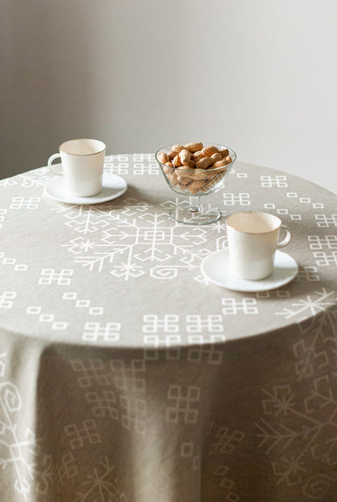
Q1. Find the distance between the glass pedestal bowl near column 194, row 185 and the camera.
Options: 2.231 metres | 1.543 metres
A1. 1.543 metres

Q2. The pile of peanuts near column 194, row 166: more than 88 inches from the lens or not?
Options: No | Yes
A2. No

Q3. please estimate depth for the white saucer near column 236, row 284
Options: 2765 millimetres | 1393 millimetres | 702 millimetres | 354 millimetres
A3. 1393 millimetres

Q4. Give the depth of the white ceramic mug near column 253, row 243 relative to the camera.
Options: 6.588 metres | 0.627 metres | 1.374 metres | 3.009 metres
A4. 1.374 metres

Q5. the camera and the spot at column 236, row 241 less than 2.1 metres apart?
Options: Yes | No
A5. Yes

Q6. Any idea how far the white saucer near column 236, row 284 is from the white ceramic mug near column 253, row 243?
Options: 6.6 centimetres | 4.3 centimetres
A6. 6.6 centimetres

